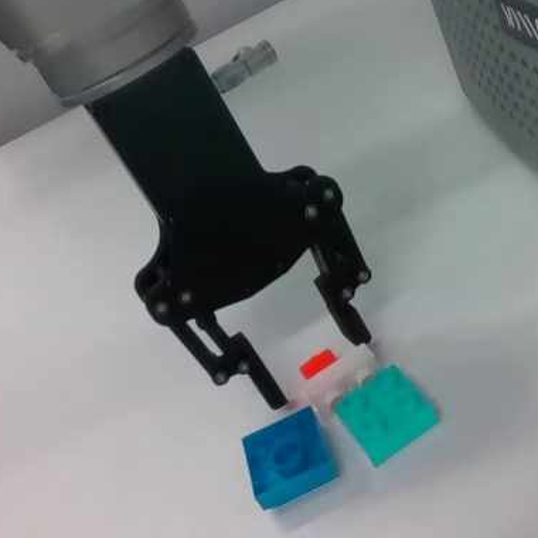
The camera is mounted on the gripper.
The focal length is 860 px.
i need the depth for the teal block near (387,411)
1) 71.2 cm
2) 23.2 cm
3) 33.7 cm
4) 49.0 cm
3) 33.7 cm
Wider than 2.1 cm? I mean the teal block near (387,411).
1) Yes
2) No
1) Yes
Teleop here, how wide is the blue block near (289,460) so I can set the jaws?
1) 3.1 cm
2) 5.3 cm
1) 3.1 cm
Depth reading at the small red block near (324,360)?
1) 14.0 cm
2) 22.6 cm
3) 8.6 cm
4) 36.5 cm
4) 36.5 cm
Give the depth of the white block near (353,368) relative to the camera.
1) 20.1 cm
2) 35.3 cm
2) 35.3 cm
